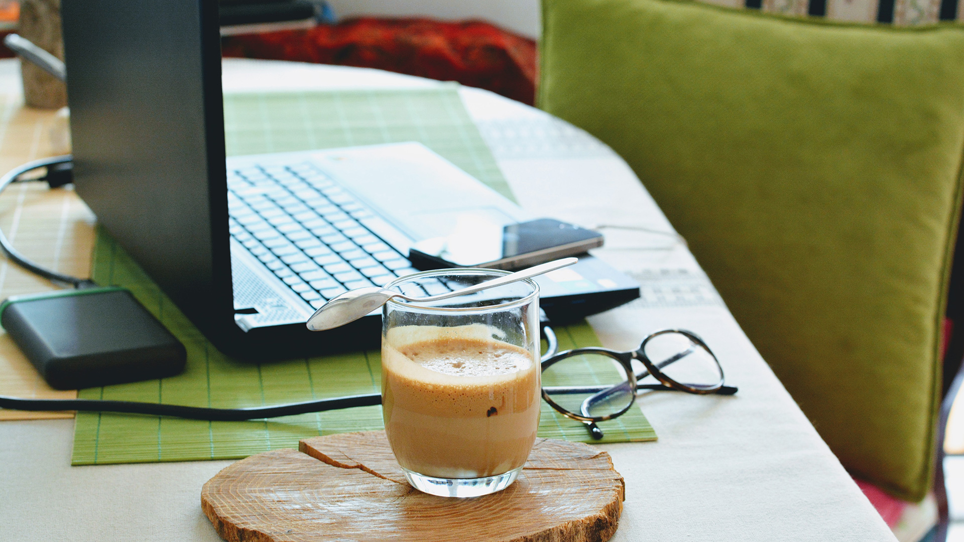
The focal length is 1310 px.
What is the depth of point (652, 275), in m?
0.882
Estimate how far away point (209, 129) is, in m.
0.670
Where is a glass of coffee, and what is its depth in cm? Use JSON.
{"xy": [461, 381], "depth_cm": 56.4}
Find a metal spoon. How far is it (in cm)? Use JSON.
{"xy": [379, 296], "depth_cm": 57.6}
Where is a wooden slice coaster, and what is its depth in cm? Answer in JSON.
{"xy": [403, 512], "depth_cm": 58.0}
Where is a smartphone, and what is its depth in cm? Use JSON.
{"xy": [503, 245], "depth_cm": 81.1}
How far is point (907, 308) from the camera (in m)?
1.106
